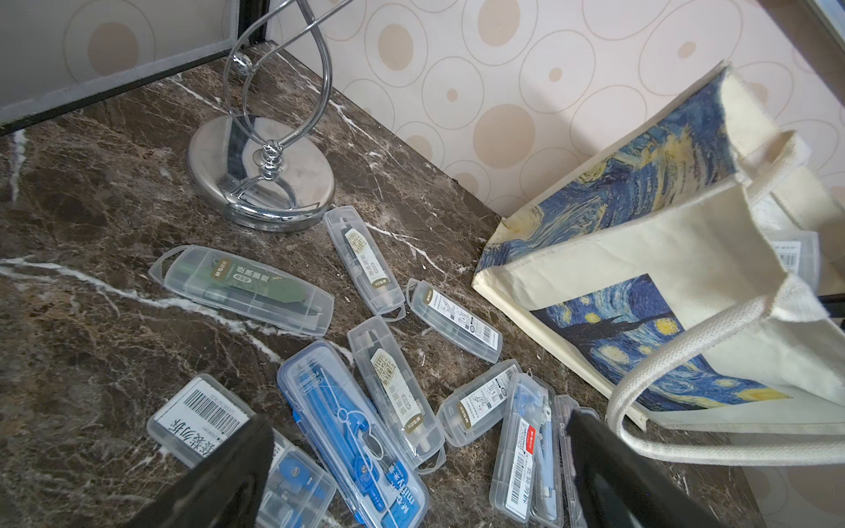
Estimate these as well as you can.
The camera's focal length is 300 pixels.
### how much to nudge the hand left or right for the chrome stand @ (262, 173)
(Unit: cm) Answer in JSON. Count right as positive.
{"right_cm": -16.4}

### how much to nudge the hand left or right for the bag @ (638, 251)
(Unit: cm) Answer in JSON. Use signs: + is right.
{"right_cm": 20.4}

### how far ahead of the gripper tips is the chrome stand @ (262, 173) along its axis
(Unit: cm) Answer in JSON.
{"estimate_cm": 25.4}

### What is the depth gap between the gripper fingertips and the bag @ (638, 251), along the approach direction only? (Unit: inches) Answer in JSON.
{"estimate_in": 7.4}

